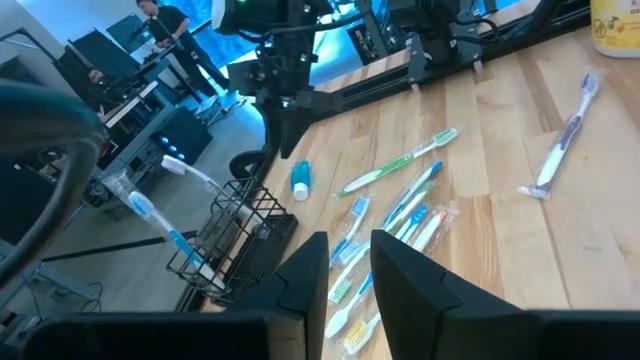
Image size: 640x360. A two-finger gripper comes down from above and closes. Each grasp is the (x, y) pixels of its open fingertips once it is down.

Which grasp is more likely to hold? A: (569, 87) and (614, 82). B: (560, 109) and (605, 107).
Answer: A

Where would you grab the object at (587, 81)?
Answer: [[570, 94], [609, 90]]

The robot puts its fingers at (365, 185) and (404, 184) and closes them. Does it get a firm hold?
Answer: No

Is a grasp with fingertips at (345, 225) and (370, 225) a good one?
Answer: No

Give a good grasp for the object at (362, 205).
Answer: [[349, 212], [373, 213]]

